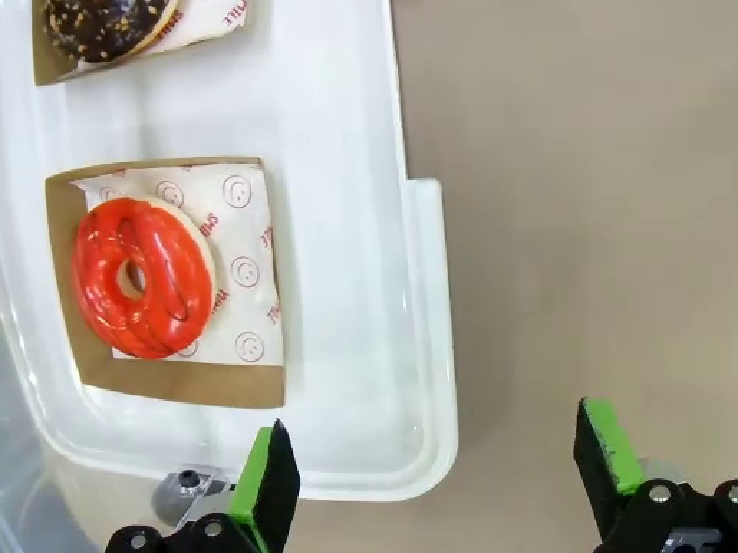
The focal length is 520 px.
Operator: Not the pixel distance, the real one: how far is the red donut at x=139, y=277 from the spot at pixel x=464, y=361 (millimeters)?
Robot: 184
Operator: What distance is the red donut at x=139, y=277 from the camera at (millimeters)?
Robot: 267
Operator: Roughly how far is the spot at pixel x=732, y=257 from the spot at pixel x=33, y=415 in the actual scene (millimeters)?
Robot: 478
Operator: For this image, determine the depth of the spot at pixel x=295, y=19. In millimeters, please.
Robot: 238
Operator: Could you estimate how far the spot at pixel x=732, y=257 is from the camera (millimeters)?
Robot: 242
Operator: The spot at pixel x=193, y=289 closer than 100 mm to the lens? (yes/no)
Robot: no
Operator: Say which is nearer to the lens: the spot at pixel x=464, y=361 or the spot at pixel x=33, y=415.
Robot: spot at pixel x=464, y=361
